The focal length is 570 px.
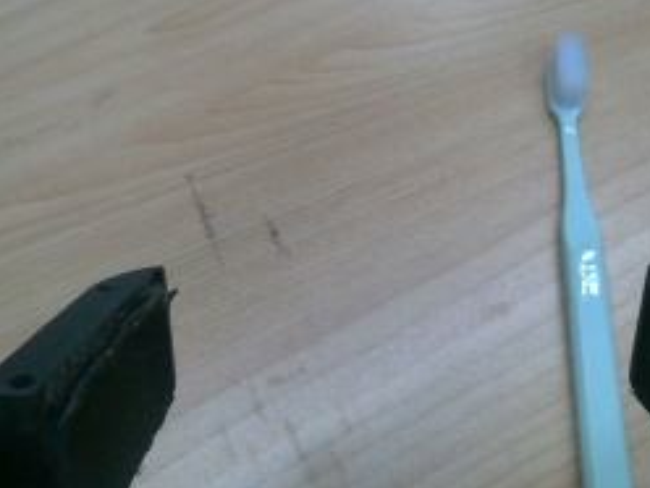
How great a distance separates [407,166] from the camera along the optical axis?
0.680 ft

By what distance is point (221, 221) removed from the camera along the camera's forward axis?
205mm

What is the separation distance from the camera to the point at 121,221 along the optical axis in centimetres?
21.0

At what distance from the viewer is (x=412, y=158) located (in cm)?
20.9

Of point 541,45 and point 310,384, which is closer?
point 310,384

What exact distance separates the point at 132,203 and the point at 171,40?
0.081 meters

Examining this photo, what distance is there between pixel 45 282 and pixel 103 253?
0.073 feet

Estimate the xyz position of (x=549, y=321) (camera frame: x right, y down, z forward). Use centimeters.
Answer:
(7.1, 2.4, 17.6)

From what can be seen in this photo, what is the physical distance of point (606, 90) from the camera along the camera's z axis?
213 millimetres

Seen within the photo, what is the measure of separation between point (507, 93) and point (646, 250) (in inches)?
3.05

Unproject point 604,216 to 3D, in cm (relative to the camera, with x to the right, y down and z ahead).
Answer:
(9.5, -0.9, 19.0)

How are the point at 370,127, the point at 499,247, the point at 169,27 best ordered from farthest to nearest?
the point at 169,27, the point at 370,127, the point at 499,247

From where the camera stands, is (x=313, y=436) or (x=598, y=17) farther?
(x=598, y=17)

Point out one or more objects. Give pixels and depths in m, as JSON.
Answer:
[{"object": "toothbrush", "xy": [588, 329], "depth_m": 0.169}]

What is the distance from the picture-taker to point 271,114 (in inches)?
8.83

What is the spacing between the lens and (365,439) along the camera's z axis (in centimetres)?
16.7

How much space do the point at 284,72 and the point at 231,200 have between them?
6.2 cm

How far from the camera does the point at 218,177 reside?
21.4 cm
